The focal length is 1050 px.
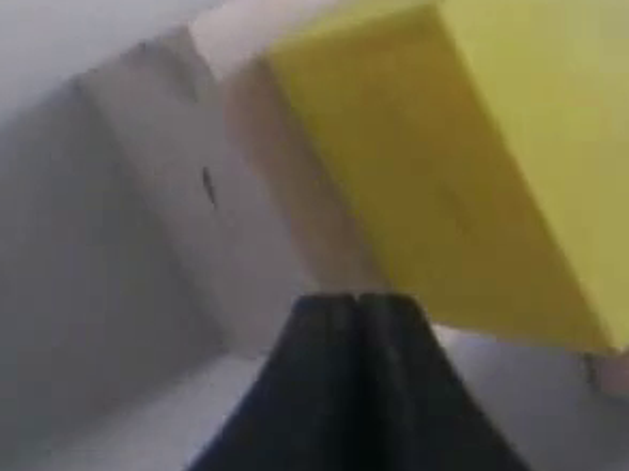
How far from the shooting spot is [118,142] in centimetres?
25.7

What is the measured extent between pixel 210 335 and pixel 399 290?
84 millimetres

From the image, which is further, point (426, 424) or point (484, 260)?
point (484, 260)

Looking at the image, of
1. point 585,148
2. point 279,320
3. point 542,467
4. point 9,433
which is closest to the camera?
point 585,148

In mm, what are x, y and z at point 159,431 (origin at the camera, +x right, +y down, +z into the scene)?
(-38, 47, 271)

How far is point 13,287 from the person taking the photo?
0.253 m

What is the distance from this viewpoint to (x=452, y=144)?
15.8 cm

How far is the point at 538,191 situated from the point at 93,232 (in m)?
0.141

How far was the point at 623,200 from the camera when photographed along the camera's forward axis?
0.516 ft

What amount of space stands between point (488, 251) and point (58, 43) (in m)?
0.135

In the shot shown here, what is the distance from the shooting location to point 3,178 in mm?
251

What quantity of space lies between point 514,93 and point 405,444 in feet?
0.242

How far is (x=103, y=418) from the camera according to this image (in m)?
0.264

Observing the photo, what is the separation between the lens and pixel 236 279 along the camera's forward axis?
0.792 feet

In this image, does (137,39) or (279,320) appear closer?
(279,320)

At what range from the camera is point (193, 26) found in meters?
0.189

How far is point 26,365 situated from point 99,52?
0.250 feet

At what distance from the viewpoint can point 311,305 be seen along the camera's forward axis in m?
0.114

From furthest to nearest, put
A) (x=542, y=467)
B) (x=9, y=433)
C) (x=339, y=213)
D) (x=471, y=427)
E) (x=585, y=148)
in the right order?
(x=542, y=467), (x=9, y=433), (x=339, y=213), (x=585, y=148), (x=471, y=427)

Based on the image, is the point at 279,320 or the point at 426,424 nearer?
the point at 426,424

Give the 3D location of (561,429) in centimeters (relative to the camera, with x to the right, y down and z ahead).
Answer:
(7.5, 5.8, 32.8)

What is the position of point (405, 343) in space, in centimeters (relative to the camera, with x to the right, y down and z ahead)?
(0.9, 1.0, 10.4)
